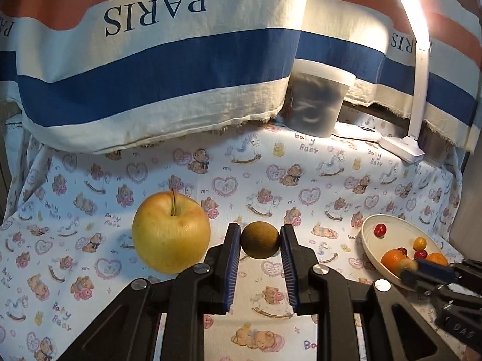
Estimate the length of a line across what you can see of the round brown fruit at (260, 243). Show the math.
Real size ≈ 2.2 cm
Edge pixels: (260, 221), (260, 259)
Apparent size = 259 - 221 = 38 px
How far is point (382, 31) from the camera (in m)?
0.249
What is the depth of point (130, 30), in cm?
15.4
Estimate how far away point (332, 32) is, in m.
0.276
